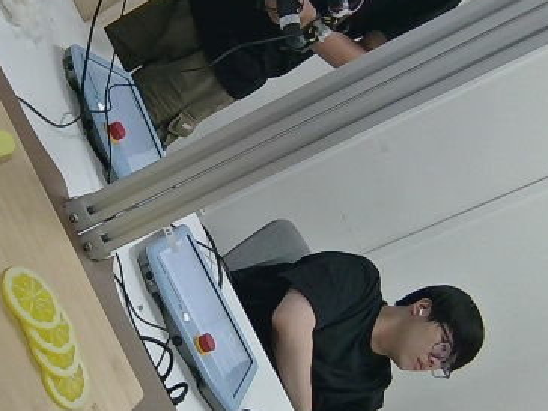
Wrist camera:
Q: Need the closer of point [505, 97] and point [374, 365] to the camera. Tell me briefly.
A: Point [374, 365], I think.
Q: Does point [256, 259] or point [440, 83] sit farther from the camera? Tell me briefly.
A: point [256, 259]
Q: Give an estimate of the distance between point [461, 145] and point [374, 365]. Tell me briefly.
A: Looks like 3.5 feet.
